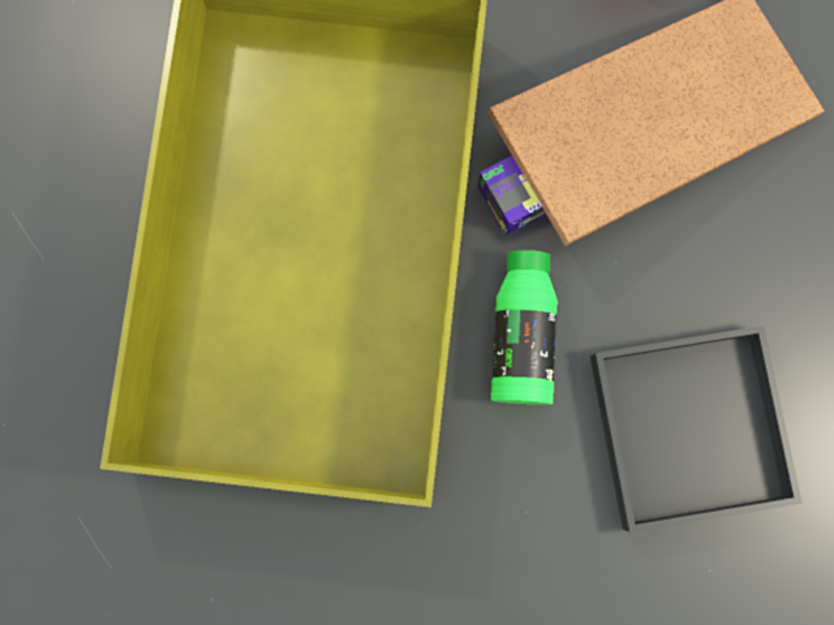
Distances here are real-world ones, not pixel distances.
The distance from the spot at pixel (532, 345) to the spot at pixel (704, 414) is 0.139 m.
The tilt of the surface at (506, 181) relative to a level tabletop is 0°.
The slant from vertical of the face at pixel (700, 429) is 90°.
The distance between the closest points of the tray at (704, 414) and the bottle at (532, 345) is 0.028 m.
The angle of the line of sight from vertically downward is 8°.
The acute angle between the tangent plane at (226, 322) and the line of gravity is 90°.
